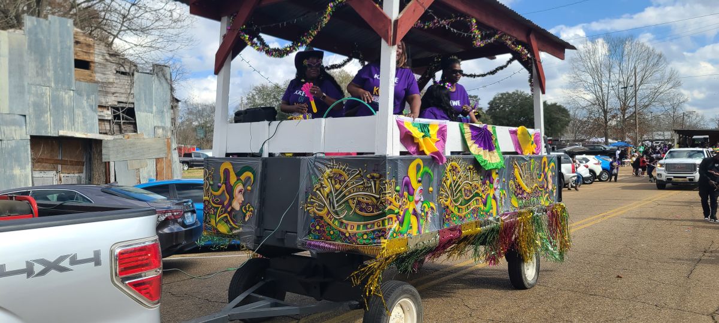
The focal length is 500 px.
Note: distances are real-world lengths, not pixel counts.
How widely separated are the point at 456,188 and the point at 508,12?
2.41 meters

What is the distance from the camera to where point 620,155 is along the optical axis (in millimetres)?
41000

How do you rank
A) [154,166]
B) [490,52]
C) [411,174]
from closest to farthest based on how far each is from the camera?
[411,174] < [490,52] < [154,166]

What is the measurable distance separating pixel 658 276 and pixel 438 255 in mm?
3904

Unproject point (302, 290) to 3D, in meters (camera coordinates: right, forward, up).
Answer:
(-0.50, 4.42, -1.14)

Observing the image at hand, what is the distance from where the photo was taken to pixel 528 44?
21.6ft

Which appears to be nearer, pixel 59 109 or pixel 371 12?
pixel 371 12

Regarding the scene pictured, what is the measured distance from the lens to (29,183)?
535 inches

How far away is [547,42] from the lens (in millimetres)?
7023

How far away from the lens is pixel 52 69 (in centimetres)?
1405

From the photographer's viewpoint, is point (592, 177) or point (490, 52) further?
point (592, 177)

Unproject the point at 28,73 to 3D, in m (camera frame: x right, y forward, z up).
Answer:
(-8.97, 13.61, 2.39)

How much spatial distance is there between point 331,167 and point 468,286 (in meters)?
3.29

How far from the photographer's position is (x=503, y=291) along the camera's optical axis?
610 cm

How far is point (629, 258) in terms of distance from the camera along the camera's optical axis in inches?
312

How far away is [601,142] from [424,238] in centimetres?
5426

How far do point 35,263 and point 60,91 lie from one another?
14.3 meters

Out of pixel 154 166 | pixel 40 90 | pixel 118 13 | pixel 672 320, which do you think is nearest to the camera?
pixel 672 320

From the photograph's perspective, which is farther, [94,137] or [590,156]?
[590,156]

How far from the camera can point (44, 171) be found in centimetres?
1416

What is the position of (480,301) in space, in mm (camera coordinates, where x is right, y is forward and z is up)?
(1373, 5711, -1591)

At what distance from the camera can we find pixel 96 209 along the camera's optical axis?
364 cm

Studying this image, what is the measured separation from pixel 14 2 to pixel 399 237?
64.9 feet
